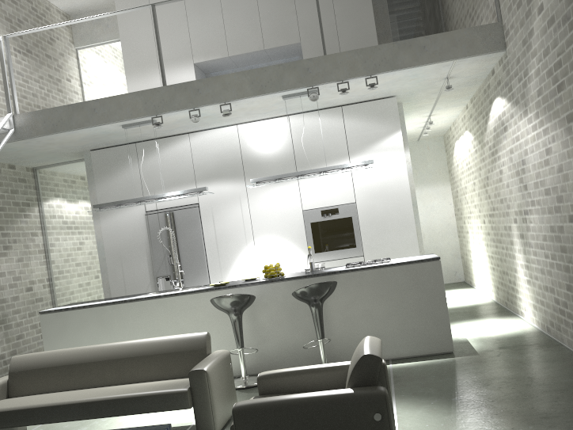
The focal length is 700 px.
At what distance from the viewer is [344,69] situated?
770 centimetres

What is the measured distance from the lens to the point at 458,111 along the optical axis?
37.4ft

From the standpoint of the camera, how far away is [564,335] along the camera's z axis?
673 cm

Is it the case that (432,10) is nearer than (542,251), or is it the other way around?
(542,251)

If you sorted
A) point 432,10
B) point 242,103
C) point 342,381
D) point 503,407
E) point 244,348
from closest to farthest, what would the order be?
1. point 342,381
2. point 503,407
3. point 244,348
4. point 242,103
5. point 432,10

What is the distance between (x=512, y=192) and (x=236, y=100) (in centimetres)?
335

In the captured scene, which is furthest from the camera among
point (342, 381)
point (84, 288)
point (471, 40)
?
point (84, 288)

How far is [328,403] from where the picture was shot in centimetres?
364

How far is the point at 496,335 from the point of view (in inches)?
307

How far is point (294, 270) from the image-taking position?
30.3 feet

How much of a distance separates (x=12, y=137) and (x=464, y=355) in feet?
18.5

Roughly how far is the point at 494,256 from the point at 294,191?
319 cm

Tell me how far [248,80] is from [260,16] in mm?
4074

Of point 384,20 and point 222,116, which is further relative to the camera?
point 384,20

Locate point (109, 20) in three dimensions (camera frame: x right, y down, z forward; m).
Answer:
(-3.21, -3.51, 12.69)

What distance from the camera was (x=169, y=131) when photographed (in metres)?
9.15

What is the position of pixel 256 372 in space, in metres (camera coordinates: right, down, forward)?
(-0.31, 1.67, 7.37)

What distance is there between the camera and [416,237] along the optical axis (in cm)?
905

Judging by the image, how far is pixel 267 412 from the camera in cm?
368

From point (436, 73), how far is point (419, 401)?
415 cm

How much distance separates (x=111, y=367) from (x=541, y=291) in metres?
4.47

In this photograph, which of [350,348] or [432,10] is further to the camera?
[432,10]

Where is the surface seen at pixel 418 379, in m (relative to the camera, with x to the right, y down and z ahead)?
(1.15, 1.44, 6.15)
